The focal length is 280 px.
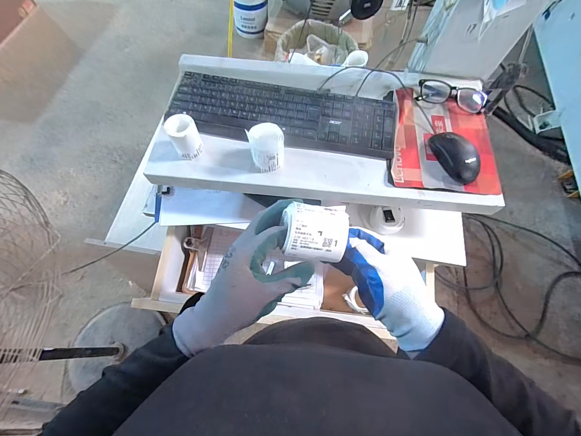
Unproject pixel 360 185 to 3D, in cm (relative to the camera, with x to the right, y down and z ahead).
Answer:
(12.4, -5.8, 48.8)

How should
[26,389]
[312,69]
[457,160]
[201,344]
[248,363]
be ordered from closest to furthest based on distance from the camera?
[248,363] → [201,344] → [457,160] → [312,69] → [26,389]

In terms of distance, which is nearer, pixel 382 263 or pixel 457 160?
pixel 382 263

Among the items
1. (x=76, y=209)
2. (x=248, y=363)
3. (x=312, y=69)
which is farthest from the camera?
(x=76, y=209)

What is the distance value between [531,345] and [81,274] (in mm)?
2299

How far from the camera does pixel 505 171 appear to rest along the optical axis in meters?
1.74

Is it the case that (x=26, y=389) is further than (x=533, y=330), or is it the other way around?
(x=533, y=330)

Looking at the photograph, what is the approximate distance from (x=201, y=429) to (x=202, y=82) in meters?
0.56

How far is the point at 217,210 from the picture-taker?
1.911 ft

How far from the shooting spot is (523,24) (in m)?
0.48

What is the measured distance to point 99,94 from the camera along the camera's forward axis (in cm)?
187.8

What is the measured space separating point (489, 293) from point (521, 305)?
16.8 cm

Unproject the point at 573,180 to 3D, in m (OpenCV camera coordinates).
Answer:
(1.734, -0.228, 1.694)

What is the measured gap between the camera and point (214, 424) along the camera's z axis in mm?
190

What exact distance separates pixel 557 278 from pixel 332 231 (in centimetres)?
196.2

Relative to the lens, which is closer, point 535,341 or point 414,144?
point 414,144

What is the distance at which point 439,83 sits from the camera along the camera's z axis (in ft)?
1.81

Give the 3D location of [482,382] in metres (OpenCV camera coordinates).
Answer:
(0.190, 0.162, 0.273)

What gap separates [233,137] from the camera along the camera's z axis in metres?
0.51

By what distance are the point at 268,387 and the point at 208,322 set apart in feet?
0.33

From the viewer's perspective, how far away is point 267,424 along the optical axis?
7.67 inches

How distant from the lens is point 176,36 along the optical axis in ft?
7.07

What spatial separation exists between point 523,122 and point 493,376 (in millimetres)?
2435
